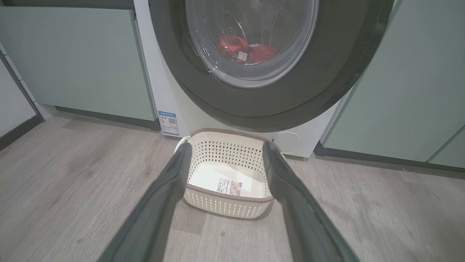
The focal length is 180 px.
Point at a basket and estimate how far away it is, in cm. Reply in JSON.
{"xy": [226, 187], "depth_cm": 62.5}
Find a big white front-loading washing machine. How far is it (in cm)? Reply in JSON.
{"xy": [255, 62], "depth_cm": 57.7}
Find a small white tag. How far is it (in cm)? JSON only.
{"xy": [242, 55], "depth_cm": 59.4}
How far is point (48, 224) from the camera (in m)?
0.488
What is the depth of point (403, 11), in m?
0.392
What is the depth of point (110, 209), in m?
0.542
